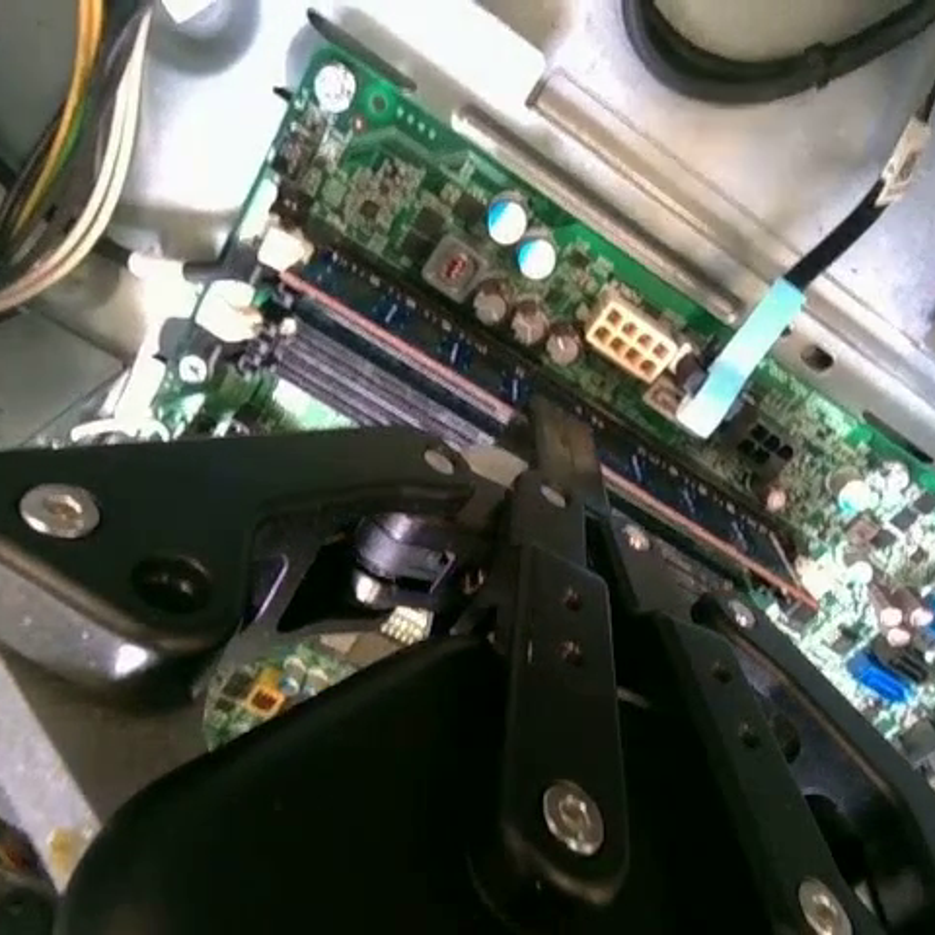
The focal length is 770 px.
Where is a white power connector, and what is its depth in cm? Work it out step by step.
Location: (632, 349)
Endpoints: (594, 312), (671, 368)
Size in pixels = √((671 − 594)² + (368 − 312)²) = 95 px
Physical size ≈ 2.1 cm
Depth = focal length × physical size ÷ size in pixels = 770 × 2.1 ÷ 95 = 17.0 cm
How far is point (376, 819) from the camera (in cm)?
6.3
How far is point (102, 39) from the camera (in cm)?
15.3
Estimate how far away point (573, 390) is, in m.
0.180
